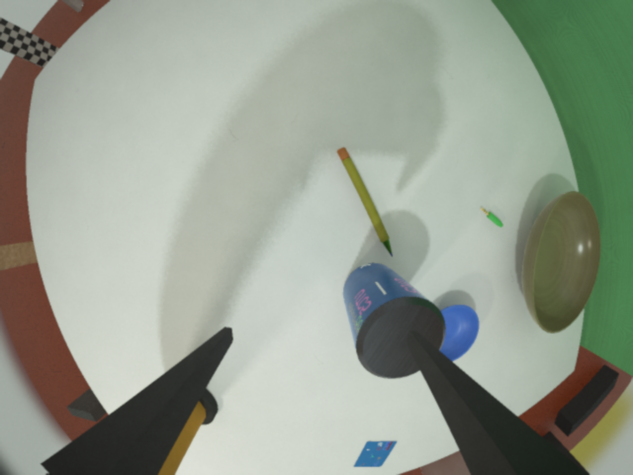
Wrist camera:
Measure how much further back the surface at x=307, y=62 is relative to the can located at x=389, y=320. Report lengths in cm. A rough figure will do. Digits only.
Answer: 10
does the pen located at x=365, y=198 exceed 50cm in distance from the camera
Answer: no
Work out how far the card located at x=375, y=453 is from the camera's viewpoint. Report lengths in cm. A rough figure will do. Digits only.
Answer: 30
